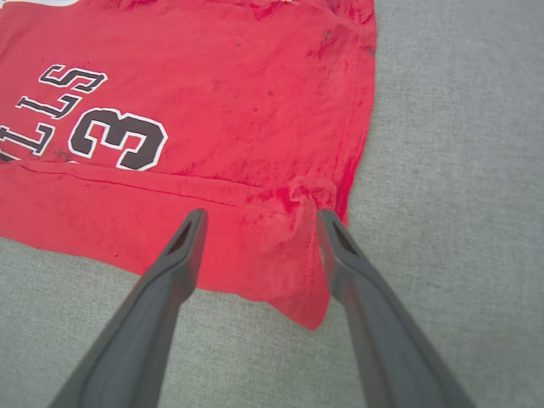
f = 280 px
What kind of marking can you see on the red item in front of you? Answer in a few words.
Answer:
Black lettering and a number, outlined in white
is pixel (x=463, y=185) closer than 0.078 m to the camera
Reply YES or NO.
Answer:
NO
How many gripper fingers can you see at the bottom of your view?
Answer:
I can see two gripper fingers.
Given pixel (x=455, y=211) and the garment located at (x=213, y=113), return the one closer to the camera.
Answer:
pixel (x=455, y=211)
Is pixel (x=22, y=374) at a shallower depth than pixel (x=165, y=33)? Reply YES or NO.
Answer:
YES
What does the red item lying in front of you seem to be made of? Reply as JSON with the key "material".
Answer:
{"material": "fabric"}
